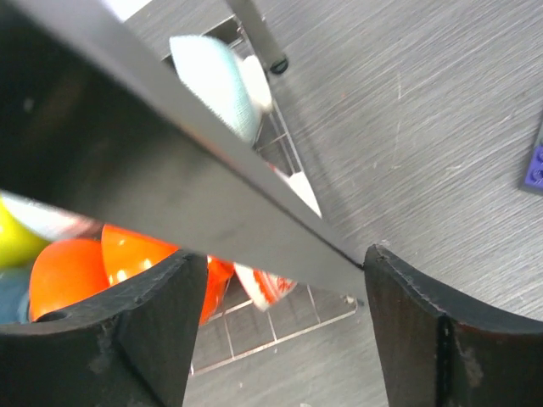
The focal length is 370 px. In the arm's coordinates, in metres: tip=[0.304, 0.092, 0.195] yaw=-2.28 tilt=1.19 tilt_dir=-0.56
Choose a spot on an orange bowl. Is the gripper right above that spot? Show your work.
Orange bowl: pixel (68, 279)
Spot straight below the gripper: (364, 286)
Error right in the image ≈ -0.173 m
Error up in the image ≈ -0.001 m
Image right, in the arm's axes = (cos(yaw), sin(yaw)) = (cos(-2.28), sin(-2.28)) = (-0.651, -0.759)
Image up, in the arm's axes = (-sin(yaw), cos(yaw)) = (0.759, -0.651)
Move = error right × image right + error up × image up = -0.173 × (-0.651, -0.759) + (-0.001) × (0.759, -0.651) = (0.112, 0.132) m
Target = tip + move = (0.304, 0.092) + (0.112, 0.132) = (0.416, 0.224) m
Distance to move = √(0.112² + 0.132²) = 0.173 m
Lined up (within 0.02 m)? 0.173 ≥ 0.02, so no
